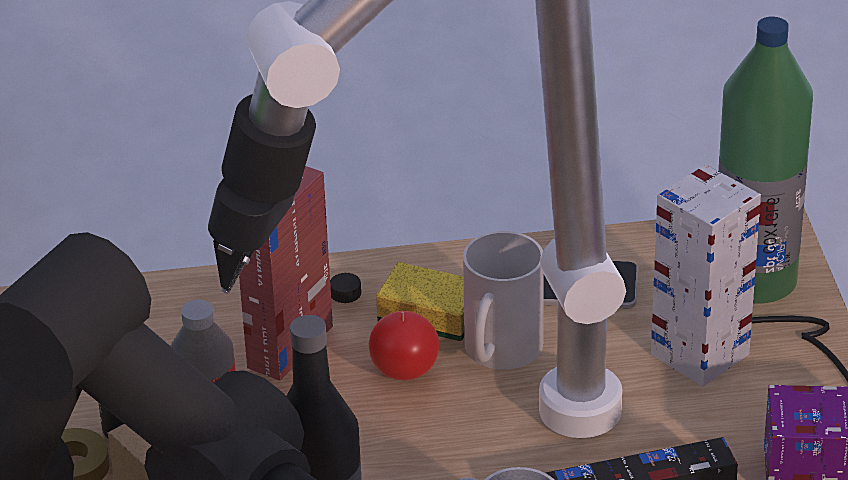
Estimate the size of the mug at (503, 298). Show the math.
Physical span ≈ 13.7 cm
Edges: (503, 231), (503, 369)
Span in pixels = 369 - 231 = 138 px
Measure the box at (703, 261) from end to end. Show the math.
Physical span ≈ 21.6 cm
Edges: (695, 381), (711, 167)
Span in pixels = √((711 - 695)² + (381 - 167)²) = 215 px
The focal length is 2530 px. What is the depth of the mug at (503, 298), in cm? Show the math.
Depth = focal length · physical span / span in pixels = 2530 · 13.7 / 138 = 251.2 cm
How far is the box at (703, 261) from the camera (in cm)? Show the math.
Depth = focal length · physical span / span in pixels = 2530 · 21.6 / 215 = 254.2 cm
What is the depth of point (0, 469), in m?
2.070
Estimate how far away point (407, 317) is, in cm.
249.0
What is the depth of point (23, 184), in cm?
381.7
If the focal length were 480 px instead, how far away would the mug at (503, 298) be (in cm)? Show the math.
Depth = focal length · physical span / span in pixels = 480 · 13.7 / 138 = 47.7 cm
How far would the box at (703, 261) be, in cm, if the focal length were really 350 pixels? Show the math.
Depth = focal length · physical span / span in pixels = 350 · 21.6 / 215 = 35.2 cm
